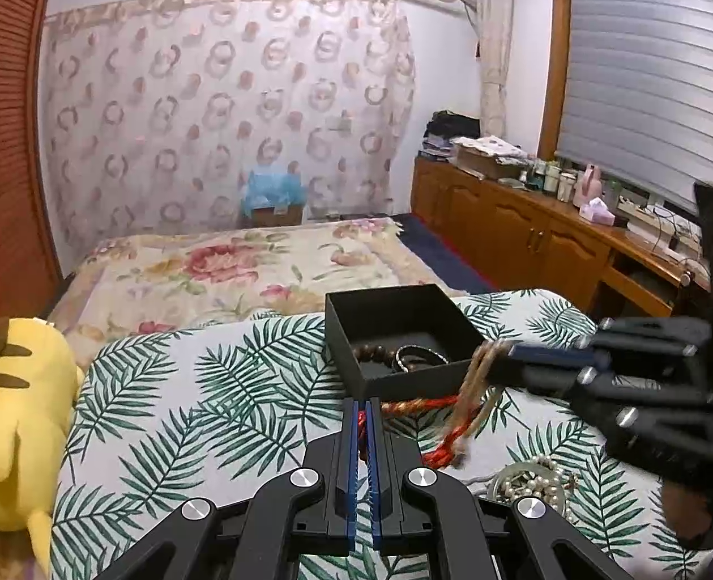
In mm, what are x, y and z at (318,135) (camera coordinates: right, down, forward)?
(-234, -959, 2001)

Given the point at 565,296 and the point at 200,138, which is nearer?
the point at 565,296

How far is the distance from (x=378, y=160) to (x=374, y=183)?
16.0cm

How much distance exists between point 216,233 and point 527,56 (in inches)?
82.34

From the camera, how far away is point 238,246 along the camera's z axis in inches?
49.73

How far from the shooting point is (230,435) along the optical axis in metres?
0.257

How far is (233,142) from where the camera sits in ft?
6.004

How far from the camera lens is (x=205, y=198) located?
190.5cm

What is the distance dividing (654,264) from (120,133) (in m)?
2.611

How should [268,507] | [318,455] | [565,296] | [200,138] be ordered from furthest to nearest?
[200,138]
[565,296]
[318,455]
[268,507]

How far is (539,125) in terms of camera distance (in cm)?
173.8

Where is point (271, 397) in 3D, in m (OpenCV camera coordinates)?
(-0.078, 0.096, 0.299)

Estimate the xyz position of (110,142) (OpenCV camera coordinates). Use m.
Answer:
(-1.395, -0.880, 1.492)

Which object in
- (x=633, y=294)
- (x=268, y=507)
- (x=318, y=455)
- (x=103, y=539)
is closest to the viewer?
(x=268, y=507)

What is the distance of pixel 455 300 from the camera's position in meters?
0.465

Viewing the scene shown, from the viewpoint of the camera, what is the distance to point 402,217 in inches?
64.85

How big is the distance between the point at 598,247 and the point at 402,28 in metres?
1.777

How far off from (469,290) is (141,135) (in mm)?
1880

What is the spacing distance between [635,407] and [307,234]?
138.0cm

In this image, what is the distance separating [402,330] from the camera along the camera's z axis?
1.286ft

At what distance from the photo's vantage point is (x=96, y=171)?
152.7 centimetres

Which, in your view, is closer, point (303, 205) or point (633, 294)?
point (633, 294)

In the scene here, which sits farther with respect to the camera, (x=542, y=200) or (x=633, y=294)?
(x=542, y=200)
